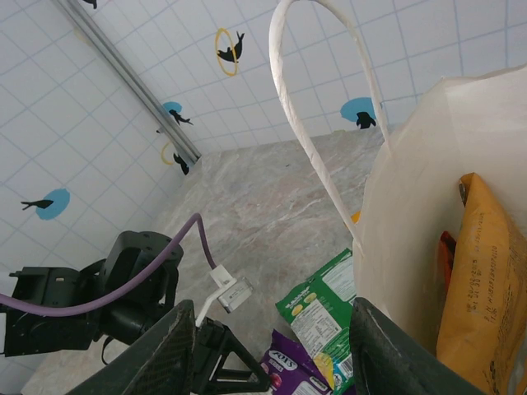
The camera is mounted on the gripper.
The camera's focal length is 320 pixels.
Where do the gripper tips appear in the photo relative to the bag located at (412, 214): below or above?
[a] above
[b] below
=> b
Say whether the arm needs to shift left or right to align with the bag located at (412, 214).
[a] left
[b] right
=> b
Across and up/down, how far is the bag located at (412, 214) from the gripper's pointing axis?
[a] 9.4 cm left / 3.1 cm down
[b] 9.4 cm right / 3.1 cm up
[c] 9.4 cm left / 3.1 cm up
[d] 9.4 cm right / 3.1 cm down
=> d
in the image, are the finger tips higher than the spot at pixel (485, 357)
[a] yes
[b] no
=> a
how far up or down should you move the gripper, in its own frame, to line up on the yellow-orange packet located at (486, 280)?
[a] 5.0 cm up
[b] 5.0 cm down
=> b
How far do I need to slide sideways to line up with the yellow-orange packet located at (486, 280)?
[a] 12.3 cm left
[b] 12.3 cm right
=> b
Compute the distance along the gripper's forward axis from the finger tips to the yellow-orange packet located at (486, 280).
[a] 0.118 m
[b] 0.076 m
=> b
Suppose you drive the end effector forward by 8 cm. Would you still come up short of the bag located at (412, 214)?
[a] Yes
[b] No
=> a
